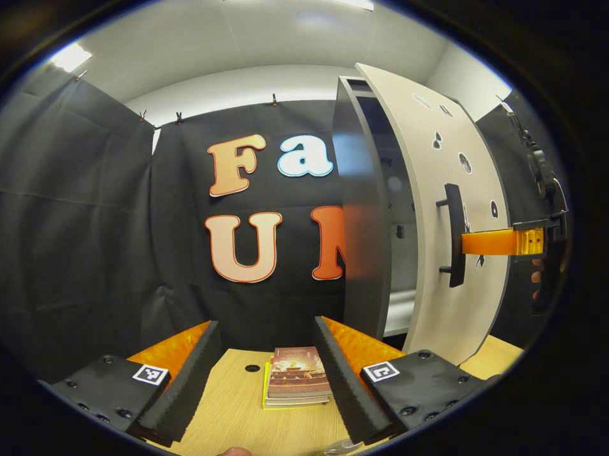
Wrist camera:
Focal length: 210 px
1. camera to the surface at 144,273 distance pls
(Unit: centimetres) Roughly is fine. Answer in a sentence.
From the lens, the surface at 144,273 is about 64 centimetres away.
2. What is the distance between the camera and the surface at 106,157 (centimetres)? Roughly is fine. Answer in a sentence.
Relative to the camera, the surface at 106,157 sits at a depth of 46 centimetres.
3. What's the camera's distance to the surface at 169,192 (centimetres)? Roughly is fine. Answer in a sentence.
The distance between the lens and the surface at 169,192 is 77 centimetres.
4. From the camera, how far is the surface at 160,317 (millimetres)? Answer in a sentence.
Along the camera's viewing axis, the surface at 160,317 is 629 millimetres out.
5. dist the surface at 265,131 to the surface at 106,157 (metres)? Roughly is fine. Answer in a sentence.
A straight line from the surface at 265,131 to the surface at 106,157 would be 0.75 metres long.
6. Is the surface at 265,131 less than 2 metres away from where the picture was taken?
Yes.
